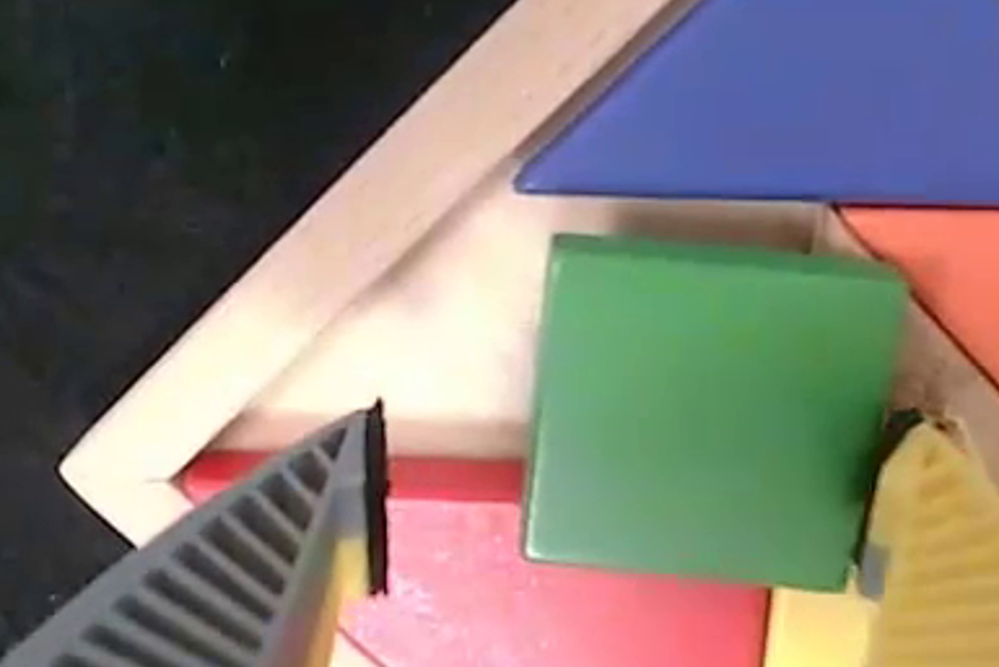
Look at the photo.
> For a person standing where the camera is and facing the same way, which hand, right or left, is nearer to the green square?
Right
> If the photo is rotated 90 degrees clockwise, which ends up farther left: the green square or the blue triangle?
The green square
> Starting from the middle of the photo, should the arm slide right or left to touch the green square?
Right
